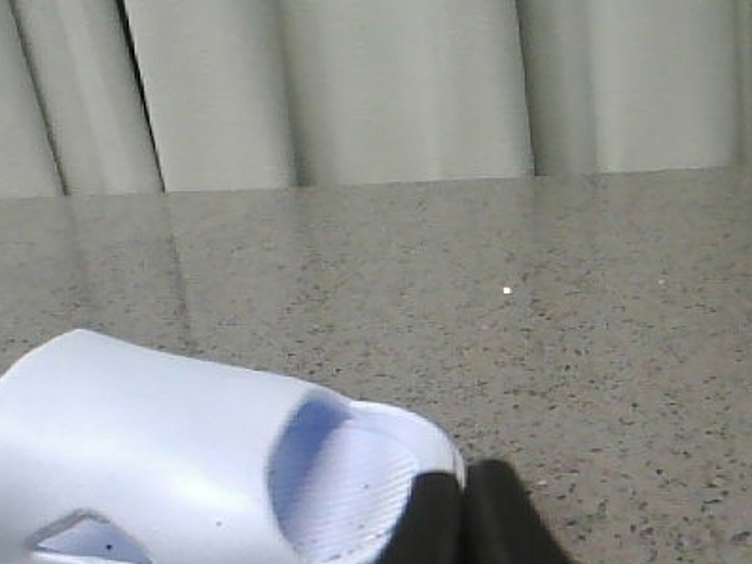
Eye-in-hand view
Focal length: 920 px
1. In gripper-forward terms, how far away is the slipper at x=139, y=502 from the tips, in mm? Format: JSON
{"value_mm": 96}
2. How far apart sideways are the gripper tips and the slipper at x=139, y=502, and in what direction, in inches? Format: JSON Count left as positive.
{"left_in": 3.1}
